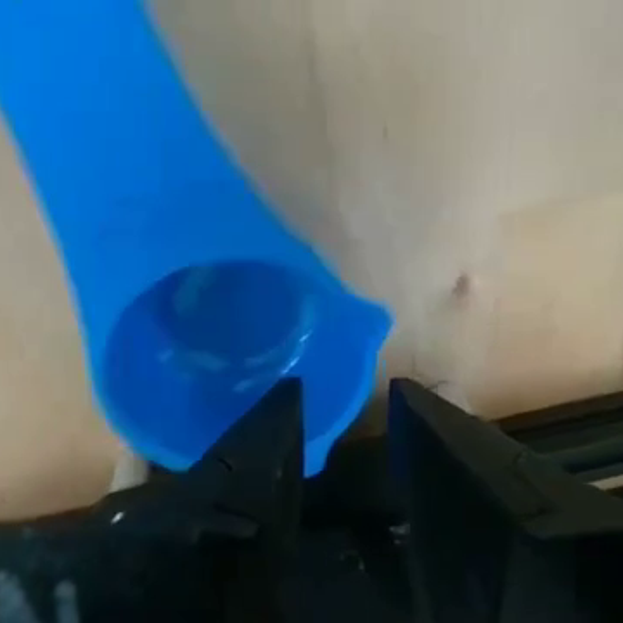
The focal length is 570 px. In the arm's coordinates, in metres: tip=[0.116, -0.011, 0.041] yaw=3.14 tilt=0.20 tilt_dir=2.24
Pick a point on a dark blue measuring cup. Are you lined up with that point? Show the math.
Dark blue measuring cup: at (217, 310)
Spot straight below the gripper: (317, 296)
Offset right in the image ≈ -0.026 m
Offset up in the image ≈ -0.004 m
Image right, in the arm's axes = (cos(yaw), sin(yaw)) = (cos(3.14), sin(3.14)) = (-1.000, 0.002)
Image up, in the arm's axes = (-sin(yaw), cos(yaw)) = (-0.002, -1.000)
Move = offset right * image right + offset up * image up = -0.026 * (-1.000, 0.002) + (-0.004) * (-0.002, -1.000) = (0.026, 0.004) m
Target = tip + move = (0.116, -0.011) + (0.026, 0.004) = (0.142, -0.007) m
Length of the move = sqrt(0.026^2 + 0.004^2) = 0.026 m
Lined up (within 0.02 m)? 0.026 >= 0.02, so no
